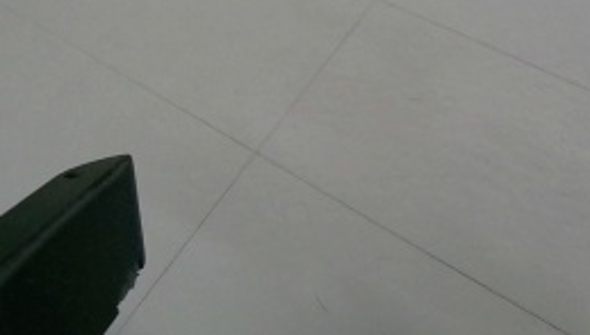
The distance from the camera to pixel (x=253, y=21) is 9 in.
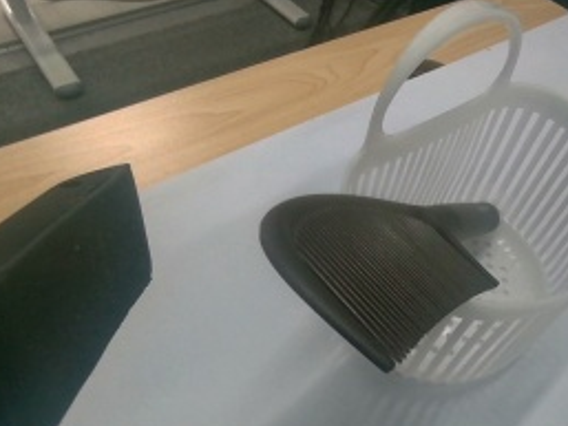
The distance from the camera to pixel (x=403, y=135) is 8 in.
